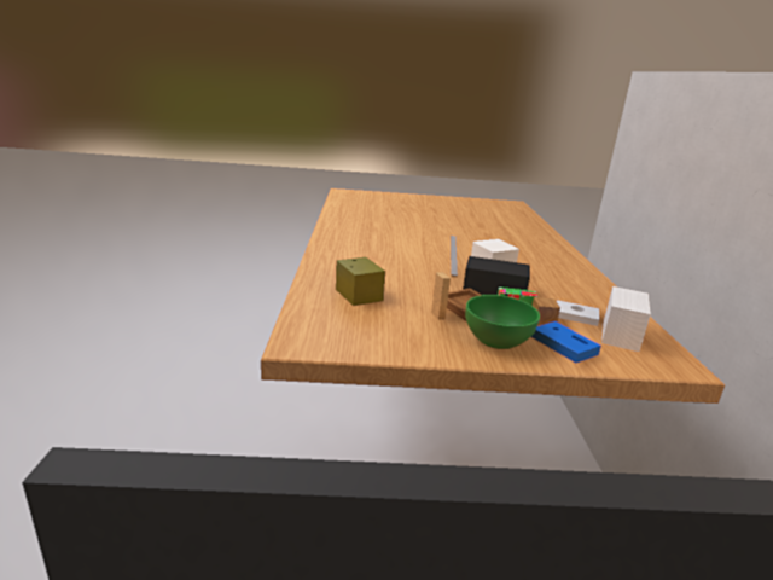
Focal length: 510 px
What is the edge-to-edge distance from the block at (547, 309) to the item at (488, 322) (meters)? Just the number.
0.035

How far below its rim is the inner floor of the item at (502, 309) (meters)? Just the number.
0.038

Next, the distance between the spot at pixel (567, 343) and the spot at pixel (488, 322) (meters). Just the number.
0.111

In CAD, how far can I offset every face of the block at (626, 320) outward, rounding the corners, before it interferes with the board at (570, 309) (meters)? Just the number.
0.008

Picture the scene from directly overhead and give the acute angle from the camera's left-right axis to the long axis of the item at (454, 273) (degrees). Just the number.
84

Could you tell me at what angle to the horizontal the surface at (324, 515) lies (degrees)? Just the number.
90

